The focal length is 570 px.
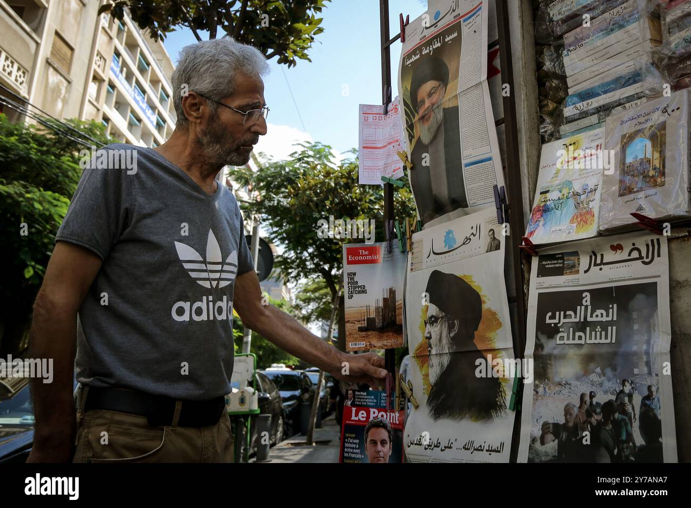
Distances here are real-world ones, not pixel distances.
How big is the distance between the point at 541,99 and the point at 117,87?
31.4m

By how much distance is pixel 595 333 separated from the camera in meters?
2.77

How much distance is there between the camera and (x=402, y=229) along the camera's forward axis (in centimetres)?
427

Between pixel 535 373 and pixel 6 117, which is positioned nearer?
pixel 535 373

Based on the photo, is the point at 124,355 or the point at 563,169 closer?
the point at 124,355

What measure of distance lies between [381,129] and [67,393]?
383 cm

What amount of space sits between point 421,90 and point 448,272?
4.63 ft

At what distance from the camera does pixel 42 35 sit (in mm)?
17846

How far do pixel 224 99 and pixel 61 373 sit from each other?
100 cm

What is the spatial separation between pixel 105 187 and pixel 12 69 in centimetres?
1765

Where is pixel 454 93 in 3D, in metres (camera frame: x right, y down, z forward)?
(0.74, -1.08, 3.83)

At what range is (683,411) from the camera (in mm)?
2441

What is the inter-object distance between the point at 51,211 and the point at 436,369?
10250 mm

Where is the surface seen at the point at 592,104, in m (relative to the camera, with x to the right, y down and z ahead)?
(1.36, -0.83, 3.12)

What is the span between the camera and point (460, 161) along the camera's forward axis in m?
3.75

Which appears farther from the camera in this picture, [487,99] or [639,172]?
[487,99]

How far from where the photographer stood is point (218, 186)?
2.06 meters

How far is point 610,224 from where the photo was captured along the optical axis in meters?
2.69

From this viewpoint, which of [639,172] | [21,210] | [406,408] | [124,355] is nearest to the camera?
[124,355]

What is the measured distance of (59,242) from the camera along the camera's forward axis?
61.1 inches

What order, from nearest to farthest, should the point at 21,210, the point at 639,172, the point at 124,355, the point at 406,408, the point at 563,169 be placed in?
1. the point at 124,355
2. the point at 639,172
3. the point at 563,169
4. the point at 406,408
5. the point at 21,210

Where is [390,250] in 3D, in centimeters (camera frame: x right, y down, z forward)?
(35, -3, 432)
